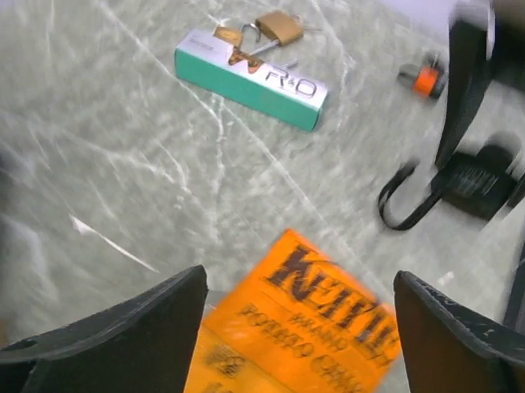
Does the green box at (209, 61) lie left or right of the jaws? Should be left.
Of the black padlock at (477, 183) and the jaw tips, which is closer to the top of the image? The black padlock at (477, 183) is nearer the top of the image than the jaw tips.
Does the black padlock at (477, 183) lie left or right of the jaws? Should be right.
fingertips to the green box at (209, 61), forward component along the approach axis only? The green box at (209, 61): 37 centimetres.
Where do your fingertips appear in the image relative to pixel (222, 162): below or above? The fingertips appear below pixel (222, 162) in the image.
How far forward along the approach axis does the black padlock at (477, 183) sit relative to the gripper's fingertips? Still 12 centimetres.
